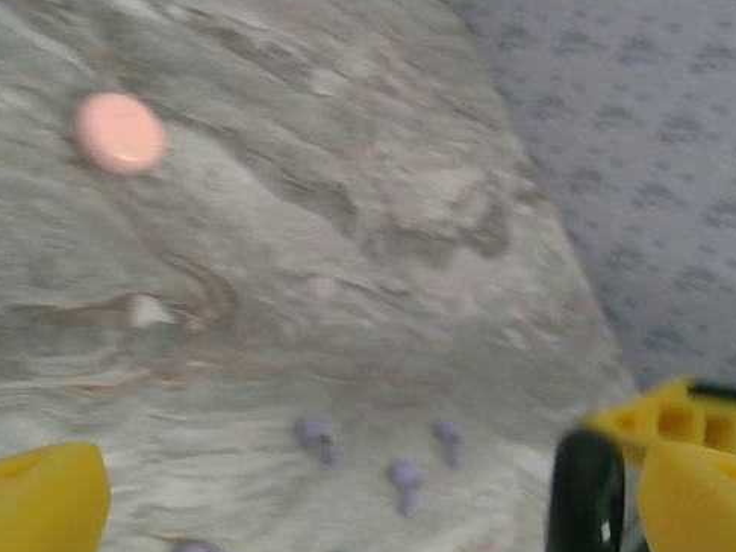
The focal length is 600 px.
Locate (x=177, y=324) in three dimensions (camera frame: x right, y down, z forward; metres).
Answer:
(-0.104, 0.026, 0.322)

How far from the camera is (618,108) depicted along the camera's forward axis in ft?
2.574

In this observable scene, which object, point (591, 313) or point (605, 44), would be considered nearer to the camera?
point (591, 313)

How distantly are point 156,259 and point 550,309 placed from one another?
45.9 centimetres

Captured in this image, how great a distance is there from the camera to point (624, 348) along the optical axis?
0.812m

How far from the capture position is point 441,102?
2.197 ft

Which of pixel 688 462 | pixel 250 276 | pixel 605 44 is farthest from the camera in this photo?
pixel 605 44

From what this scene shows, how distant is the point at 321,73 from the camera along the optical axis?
51.9 cm

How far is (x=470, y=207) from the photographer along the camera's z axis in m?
0.616

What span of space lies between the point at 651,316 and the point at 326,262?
54.3 centimetres

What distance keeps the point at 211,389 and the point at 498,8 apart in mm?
764

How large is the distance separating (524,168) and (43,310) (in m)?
0.623

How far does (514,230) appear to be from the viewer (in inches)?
26.31

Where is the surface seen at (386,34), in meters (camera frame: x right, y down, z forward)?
(0.021, -0.266, 0.641)

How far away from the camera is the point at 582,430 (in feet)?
0.518

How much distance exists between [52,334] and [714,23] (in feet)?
2.577

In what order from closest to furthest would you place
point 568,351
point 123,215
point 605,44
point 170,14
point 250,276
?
point 123,215
point 250,276
point 170,14
point 568,351
point 605,44

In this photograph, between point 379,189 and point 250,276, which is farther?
point 379,189

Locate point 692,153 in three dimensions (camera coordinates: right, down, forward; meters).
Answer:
(0.403, -0.152, 0.737)

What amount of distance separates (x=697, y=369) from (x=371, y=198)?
0.525 meters

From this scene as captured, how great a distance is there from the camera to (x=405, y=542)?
14.88 inches

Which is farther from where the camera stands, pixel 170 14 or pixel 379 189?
pixel 379 189

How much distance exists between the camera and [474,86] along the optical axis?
75.8cm
